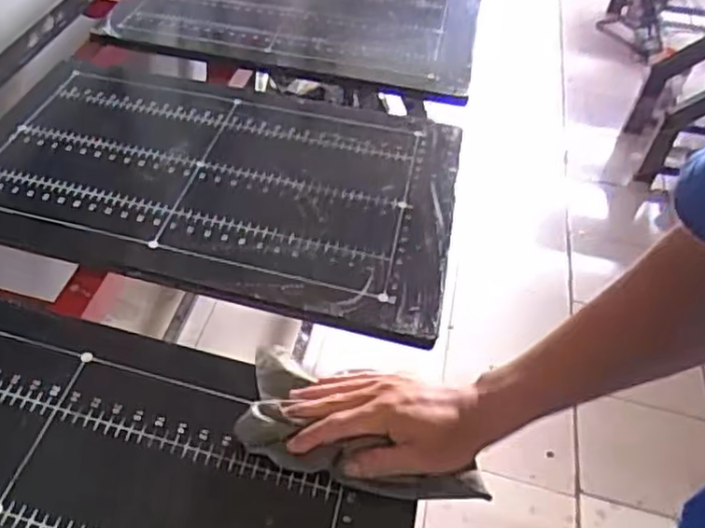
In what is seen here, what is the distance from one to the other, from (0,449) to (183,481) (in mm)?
156

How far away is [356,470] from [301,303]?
0.658ft

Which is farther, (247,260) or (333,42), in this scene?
(333,42)

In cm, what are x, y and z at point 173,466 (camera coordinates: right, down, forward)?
(-14.5, 16.5, 54.8)

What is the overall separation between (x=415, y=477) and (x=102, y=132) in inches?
23.63

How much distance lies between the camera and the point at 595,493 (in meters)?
1.688

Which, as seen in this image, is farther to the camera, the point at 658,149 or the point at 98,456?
the point at 658,149

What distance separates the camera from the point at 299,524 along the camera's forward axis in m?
0.535

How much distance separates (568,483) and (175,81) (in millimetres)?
1255

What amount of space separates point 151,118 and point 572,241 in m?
1.709

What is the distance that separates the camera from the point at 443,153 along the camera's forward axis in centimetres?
94.8

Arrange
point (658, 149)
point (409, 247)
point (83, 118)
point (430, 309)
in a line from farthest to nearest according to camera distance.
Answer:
1. point (658, 149)
2. point (83, 118)
3. point (409, 247)
4. point (430, 309)

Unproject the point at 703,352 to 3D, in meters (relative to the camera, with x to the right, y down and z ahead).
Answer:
(0.231, 0.060, 0.529)

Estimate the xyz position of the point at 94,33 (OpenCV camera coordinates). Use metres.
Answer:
(-0.409, -0.370, 1.061)

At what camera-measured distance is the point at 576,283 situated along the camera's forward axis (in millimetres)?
2292

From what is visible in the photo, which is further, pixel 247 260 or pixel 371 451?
pixel 247 260

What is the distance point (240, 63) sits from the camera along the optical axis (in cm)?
112.4

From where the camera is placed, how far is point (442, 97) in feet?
3.592

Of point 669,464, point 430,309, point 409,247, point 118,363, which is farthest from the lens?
point 669,464

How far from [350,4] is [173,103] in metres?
0.484

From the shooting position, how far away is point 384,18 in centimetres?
128.9

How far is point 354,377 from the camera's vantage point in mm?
619

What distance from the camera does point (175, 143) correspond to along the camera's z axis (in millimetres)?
894
